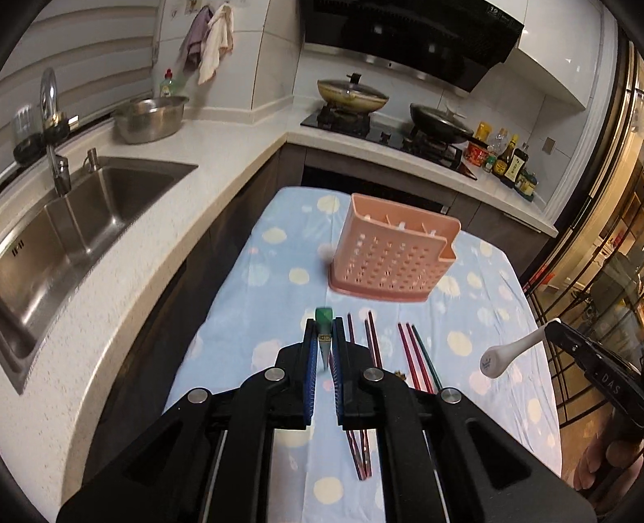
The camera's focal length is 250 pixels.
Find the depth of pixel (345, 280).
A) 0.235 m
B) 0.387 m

B) 0.387 m

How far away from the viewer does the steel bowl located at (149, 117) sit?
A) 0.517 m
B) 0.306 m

A) 0.517 m

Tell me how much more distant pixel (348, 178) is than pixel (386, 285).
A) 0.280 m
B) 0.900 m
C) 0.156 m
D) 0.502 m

D) 0.502 m

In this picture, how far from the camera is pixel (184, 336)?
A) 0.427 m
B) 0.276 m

A) 0.427 m

